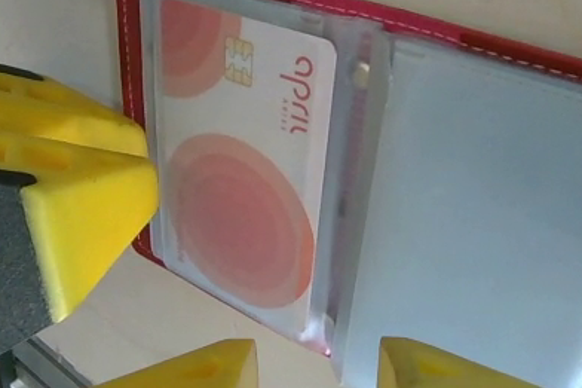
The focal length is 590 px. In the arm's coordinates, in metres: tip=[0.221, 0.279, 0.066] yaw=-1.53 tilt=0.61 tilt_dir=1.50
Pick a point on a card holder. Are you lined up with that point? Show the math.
Card holder: at (545, 214)
Spot straight below the gripper: (427, 254)
Error right in the picture ≈ 0.022 m
Error up in the picture ≈ 0.016 m
Picture right, in the arm's axes = (cos(yaw), sin(yaw)) = (cos(-1.53), sin(-1.53)) = (0.041, -0.999)
Picture up, in the arm's axes = (-sin(yaw), cos(yaw)) = (0.999, 0.041)
Move = error right * picture right + error up * picture up = 0.022 * (0.041, -0.999) + 0.016 * (0.999, 0.041) = (0.017, -0.021) m
Goal = tip + move = (0.221, 0.279) + (0.017, -0.021) = (0.238, 0.258) m
Distance to move = sqrt(0.017^2 + (-0.021)^2) = 0.027 m
Lined up (within 0.02 m)? 0.027 >= 0.02, so no
